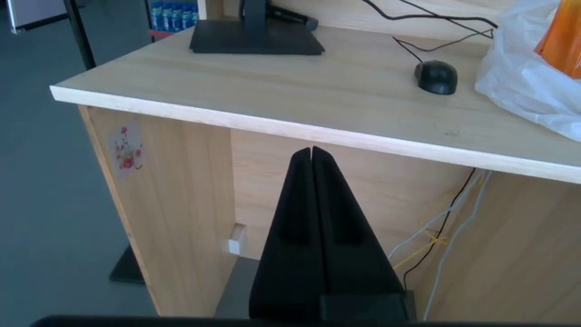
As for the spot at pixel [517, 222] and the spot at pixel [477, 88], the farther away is the spot at pixel [517, 222].
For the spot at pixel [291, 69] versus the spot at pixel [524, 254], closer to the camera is the spot at pixel [291, 69].
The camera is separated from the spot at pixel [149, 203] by 0.514 meters.
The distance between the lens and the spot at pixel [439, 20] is 0.618 meters.
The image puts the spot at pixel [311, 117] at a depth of 0.319 meters.
